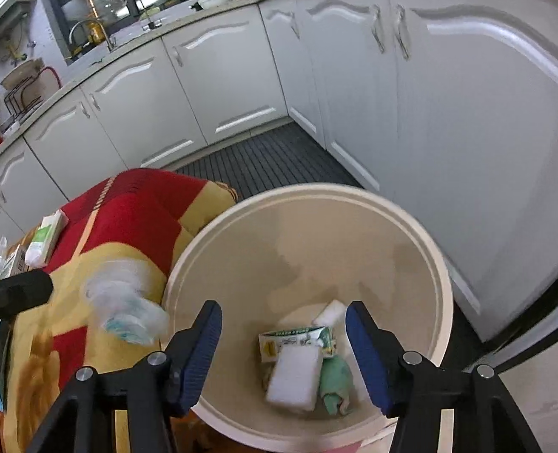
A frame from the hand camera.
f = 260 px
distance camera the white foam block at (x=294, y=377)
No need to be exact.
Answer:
30 cm
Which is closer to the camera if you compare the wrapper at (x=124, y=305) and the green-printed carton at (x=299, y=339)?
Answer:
the wrapper
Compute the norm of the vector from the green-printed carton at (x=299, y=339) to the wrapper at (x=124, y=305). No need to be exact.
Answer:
24 cm
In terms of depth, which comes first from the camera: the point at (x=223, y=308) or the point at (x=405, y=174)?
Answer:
the point at (x=223, y=308)
